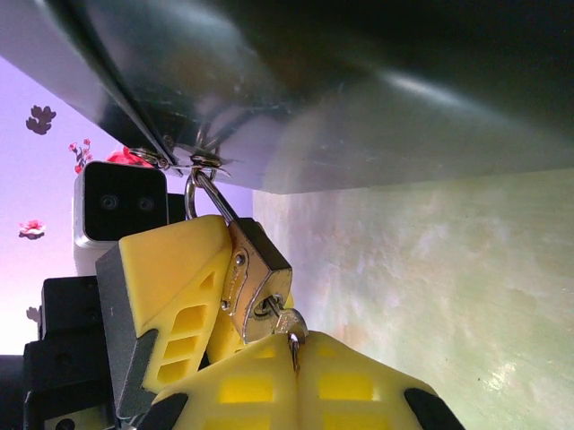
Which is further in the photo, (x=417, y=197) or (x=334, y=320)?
(x=334, y=320)

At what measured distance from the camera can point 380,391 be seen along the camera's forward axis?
0.063 metres

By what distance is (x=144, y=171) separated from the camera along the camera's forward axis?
0.188 m

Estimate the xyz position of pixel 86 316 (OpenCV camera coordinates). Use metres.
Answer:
(-0.084, 0.042, 0.142)

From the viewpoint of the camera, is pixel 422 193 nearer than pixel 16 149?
Yes

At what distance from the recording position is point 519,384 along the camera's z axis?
10.7cm

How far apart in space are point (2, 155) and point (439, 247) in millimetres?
790

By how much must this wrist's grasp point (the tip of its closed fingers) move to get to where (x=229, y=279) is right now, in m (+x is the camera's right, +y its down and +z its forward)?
(-0.020, -0.017, 0.013)

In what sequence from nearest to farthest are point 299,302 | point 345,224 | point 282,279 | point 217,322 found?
point 282,279, point 217,322, point 345,224, point 299,302

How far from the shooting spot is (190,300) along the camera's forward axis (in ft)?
0.341

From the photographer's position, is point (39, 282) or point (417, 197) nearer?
point (417, 197)

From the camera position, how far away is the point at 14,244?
0.648 metres

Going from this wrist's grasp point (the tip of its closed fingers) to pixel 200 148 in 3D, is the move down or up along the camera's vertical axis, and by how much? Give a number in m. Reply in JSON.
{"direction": "up", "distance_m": 0.059}

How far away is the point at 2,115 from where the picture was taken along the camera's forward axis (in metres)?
0.645

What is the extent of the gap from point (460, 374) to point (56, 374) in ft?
0.500

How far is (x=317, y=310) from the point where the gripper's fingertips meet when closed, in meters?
0.216

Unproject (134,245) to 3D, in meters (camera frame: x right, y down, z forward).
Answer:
(-0.050, 0.010, 0.112)

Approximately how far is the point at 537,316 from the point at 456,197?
0.161 feet

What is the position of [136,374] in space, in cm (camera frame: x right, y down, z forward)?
(-4.7, 4.9, 10.7)

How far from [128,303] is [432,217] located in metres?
0.120

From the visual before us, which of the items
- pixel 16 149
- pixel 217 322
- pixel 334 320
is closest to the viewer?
pixel 217 322

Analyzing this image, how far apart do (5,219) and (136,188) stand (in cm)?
64.5

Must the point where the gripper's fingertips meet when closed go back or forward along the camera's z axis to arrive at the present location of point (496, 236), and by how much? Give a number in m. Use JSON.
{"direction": "forward", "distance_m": 0.022}

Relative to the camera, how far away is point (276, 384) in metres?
0.067

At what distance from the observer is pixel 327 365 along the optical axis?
0.073 m

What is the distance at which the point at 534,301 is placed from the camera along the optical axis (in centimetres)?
10.2

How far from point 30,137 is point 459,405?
794 millimetres
